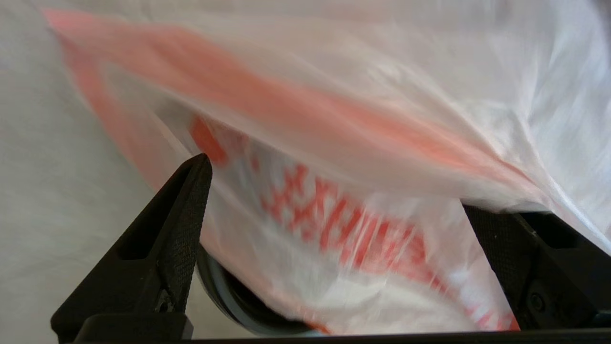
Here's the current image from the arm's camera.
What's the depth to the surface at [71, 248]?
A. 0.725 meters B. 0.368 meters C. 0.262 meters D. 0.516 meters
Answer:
B
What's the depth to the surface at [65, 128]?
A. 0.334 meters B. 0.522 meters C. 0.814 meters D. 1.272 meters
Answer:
A
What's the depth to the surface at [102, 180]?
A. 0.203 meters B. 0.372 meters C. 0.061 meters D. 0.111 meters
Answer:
B
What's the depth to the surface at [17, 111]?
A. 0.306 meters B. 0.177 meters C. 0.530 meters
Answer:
A
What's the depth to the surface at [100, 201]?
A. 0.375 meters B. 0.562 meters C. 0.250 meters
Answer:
A
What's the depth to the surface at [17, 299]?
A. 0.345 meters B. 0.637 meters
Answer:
A
